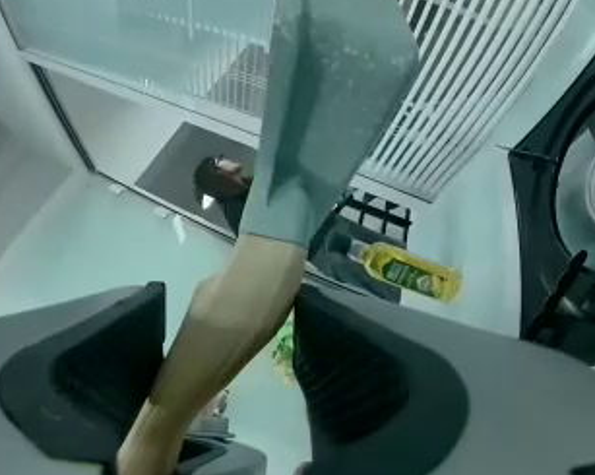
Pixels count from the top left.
How far do you reckon the spot at (460, 109) is from the handle @ (218, 353)? Say it as you would aloud.

sixty-five centimetres

What's nearer the camera in this picture, the spot at (76, 72) or the spot at (260, 402)?

the spot at (76, 72)

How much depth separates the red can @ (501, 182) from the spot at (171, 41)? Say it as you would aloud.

not in view

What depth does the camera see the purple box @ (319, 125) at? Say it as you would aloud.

can't see any purple box

